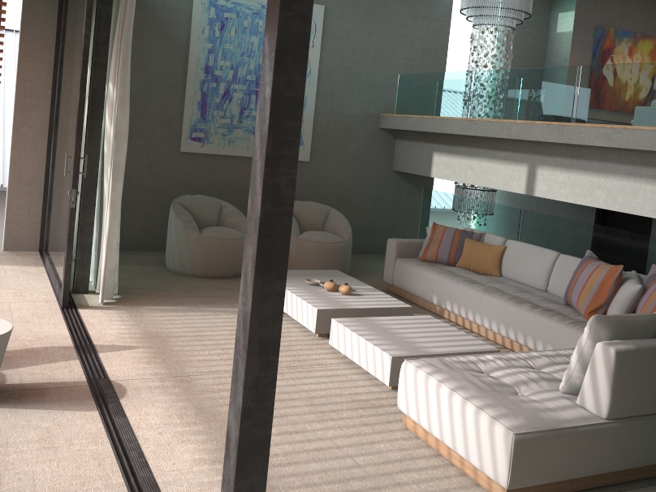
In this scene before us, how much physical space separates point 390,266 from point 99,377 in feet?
12.4

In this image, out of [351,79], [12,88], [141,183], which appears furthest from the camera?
[12,88]

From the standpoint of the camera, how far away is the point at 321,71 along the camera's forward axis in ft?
30.5

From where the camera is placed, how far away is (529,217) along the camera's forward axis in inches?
326

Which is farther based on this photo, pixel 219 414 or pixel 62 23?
pixel 62 23

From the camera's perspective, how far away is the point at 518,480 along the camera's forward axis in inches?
136

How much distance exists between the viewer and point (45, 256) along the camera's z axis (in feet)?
24.5

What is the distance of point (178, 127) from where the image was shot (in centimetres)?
862

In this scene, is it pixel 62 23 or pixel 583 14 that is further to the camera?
pixel 583 14

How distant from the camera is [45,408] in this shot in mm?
4142

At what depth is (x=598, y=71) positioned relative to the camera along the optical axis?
21.5 feet

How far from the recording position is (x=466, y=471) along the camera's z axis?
378 centimetres

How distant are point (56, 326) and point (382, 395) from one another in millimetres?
2582

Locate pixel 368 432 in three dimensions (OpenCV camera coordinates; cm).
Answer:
(23, 105, 420)

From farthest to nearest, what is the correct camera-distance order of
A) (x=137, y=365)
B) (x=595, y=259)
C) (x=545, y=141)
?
(x=545, y=141) > (x=595, y=259) > (x=137, y=365)

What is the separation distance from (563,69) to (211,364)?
4.48 m

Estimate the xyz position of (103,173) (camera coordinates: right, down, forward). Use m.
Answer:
(-2.02, -0.66, 6.47)

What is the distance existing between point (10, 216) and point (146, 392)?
14.7ft

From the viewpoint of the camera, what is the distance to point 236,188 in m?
9.09

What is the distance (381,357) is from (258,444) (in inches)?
94.6

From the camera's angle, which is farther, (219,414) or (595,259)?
(595,259)

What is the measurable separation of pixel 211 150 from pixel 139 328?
3612mm

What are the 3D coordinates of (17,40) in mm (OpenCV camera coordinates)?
(-6644, -4390, 15054)
